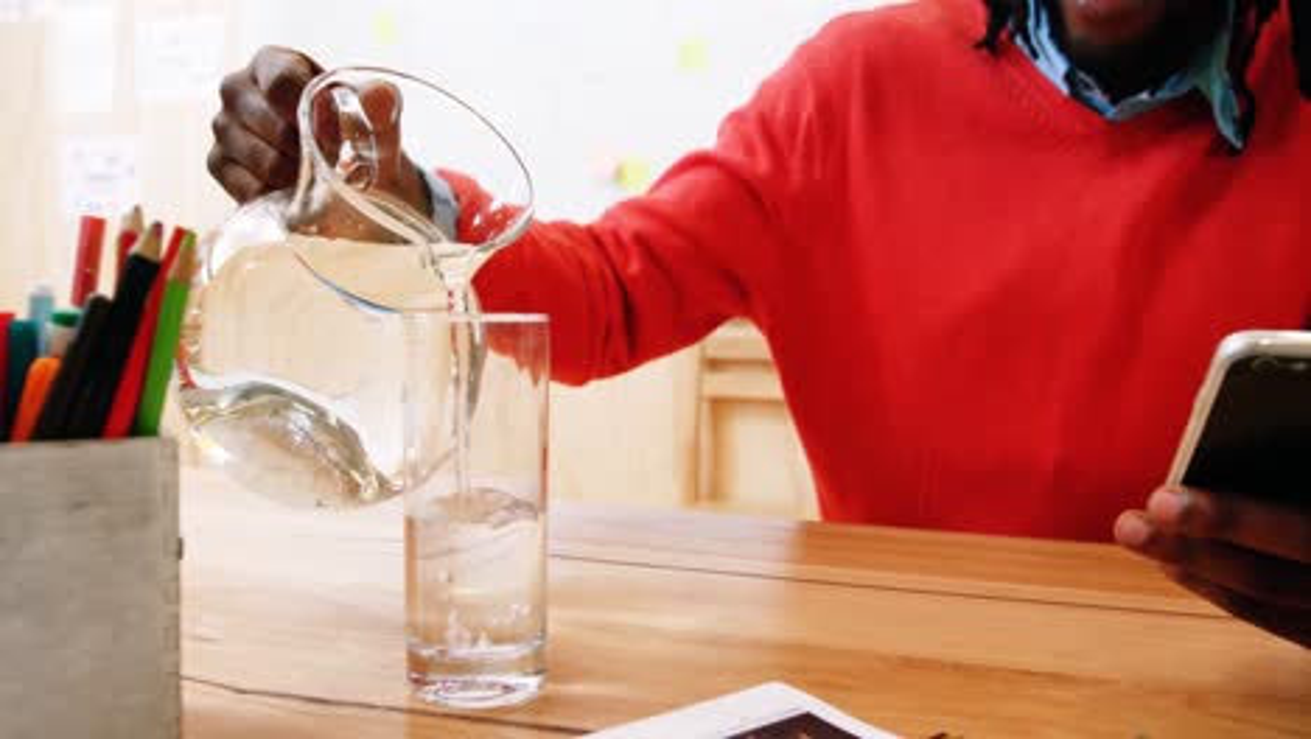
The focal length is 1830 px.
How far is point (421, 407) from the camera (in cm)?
74.6
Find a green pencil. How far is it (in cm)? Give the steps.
Position in the image: (166, 340)
Opposite edges: (144, 435), (191, 233)
Span in pixels = sqrt((191 - 144)^2 + (435 - 233)^2) = 207 px
Actual span: about 6.9 cm
Distance = focal length * actual span / span in pixels = 1830 * 6.9 / 207 = 61.0 cm
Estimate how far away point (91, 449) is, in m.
0.605
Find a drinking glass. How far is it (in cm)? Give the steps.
Position in the image: (477, 513)
Opposite edges: (474, 706), (483, 314)
Span in pixels = sqrt((483 - 474)^2 + (706 - 314)^2) = 392 px
Actual span: about 16.0 cm
Distance = focal length * actual span / span in pixels = 1830 * 16.0 / 392 = 74.7 cm
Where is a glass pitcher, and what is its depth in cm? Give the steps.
Position in the image: (348, 298)
Opposite edges: (264, 494), (438, 90)
Span in pixels = sqrt((438 - 264)^2 + (494 - 90)^2) = 440 px
Actual span: about 19.4 cm
Distance = focal length * actual span / span in pixels = 1830 * 19.4 / 440 = 80.7 cm
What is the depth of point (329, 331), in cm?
80.5
